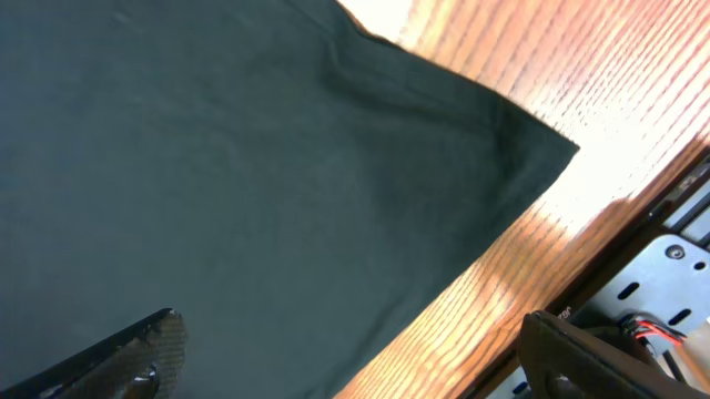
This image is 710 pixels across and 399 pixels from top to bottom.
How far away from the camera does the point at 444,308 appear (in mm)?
291

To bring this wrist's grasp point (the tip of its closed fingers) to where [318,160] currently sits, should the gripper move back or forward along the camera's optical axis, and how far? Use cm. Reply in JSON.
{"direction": "forward", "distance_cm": 15.6}

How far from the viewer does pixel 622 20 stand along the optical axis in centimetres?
19.5

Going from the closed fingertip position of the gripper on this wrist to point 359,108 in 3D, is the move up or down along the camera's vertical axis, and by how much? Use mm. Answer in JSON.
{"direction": "up", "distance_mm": 93}

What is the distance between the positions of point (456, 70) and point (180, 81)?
18.0 cm

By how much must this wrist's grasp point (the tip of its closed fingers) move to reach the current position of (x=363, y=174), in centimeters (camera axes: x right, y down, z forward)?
(0.8, -5.1, 15.7)

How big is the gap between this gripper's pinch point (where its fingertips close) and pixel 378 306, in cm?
21.2

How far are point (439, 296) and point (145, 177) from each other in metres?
0.247

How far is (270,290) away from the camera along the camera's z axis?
1.001 feet

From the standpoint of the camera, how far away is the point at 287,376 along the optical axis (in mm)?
347

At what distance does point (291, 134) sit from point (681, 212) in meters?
0.248

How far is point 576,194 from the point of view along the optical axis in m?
0.238

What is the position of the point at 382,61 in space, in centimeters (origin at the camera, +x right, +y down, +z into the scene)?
(1.9, -8.4, 22.0)

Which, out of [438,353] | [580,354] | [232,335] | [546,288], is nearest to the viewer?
[580,354]

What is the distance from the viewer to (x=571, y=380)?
0.076m

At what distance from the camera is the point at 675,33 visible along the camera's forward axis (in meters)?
0.194

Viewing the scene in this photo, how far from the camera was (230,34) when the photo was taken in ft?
0.737

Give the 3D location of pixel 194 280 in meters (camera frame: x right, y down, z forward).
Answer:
(-0.136, 0.072, 0.311)

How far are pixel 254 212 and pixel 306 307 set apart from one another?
96mm

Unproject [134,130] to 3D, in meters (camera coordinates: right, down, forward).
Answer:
(-0.158, -0.049, 0.260)

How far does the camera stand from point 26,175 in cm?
29.0

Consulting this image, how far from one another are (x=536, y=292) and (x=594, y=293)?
0.036m

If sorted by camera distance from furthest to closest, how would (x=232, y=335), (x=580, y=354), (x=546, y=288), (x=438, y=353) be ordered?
(x=232, y=335), (x=438, y=353), (x=546, y=288), (x=580, y=354)

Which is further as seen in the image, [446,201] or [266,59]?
[446,201]

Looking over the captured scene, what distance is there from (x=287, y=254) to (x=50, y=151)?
201 millimetres

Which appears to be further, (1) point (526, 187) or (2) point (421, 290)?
(2) point (421, 290)

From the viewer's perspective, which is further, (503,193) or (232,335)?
(232,335)
